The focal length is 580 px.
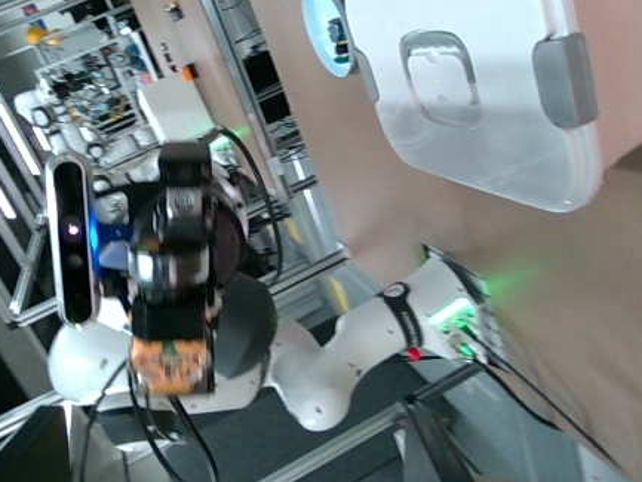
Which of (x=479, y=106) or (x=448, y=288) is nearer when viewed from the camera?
(x=479, y=106)

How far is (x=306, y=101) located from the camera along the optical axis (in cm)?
145.8

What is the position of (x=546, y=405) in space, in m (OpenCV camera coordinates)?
(0.384, 0.281, 1.023)

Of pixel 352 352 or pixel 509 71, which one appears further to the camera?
pixel 352 352

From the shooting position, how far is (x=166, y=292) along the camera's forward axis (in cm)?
35.4

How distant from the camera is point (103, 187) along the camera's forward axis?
15.13 inches

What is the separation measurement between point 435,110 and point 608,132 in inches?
7.15

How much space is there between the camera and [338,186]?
154.0 cm

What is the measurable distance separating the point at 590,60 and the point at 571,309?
490 mm

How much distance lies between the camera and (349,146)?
132.5 centimetres

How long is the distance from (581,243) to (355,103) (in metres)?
0.581

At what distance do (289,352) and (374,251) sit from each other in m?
0.553

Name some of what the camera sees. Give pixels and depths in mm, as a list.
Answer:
- orange switch [172, 364]: 364 mm

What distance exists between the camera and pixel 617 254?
0.681 metres

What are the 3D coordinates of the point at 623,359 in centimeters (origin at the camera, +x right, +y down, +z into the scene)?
(38.4, 15.1, 76.5)

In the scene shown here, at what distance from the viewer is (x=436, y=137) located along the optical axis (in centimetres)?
60.4

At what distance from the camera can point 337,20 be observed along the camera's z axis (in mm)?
1022

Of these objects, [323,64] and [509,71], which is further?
[323,64]
